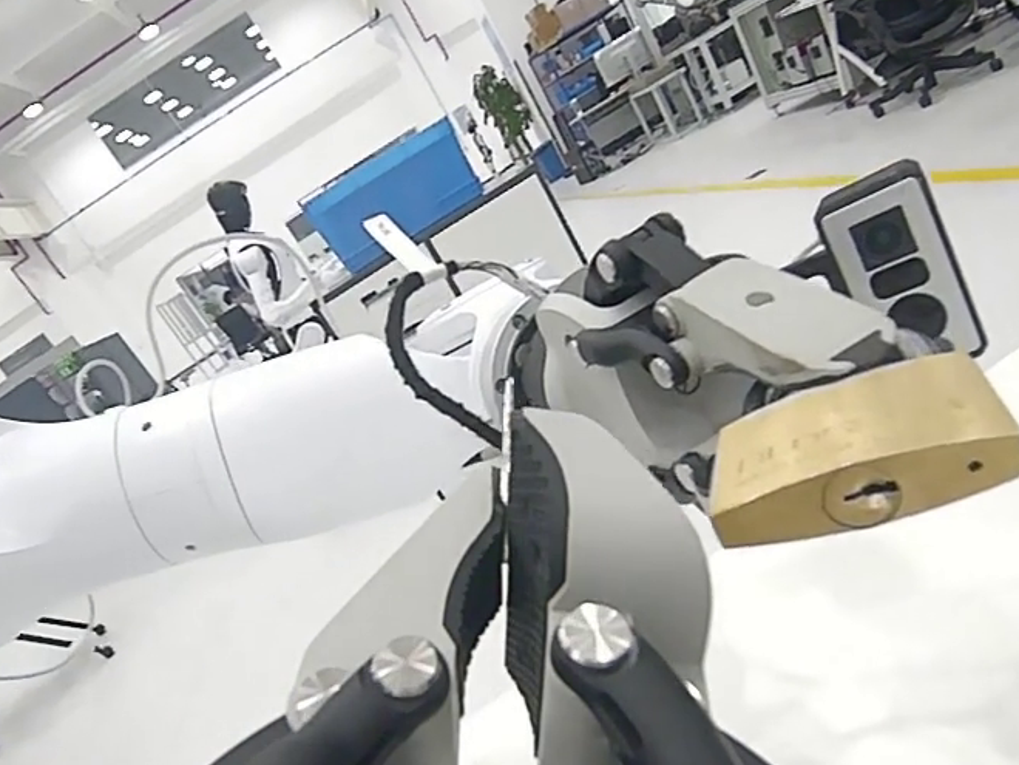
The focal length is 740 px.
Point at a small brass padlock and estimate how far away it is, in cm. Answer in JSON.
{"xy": [902, 439], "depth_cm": 10.6}
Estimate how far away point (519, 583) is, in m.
0.112
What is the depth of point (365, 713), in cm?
8.2
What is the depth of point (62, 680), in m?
3.357
